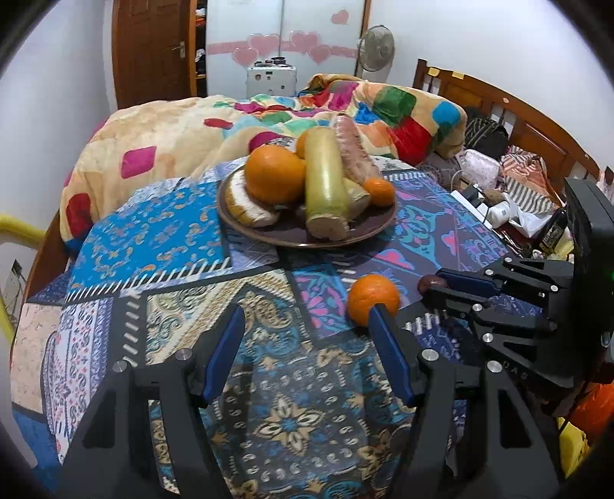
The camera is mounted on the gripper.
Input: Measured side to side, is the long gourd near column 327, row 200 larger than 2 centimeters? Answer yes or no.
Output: yes
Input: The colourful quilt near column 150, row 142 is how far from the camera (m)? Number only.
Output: 0.428
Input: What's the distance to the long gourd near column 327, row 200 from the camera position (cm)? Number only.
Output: 17.0
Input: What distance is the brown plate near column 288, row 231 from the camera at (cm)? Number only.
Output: 21.2
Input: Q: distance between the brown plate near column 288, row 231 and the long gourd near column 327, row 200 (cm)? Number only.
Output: 5.6
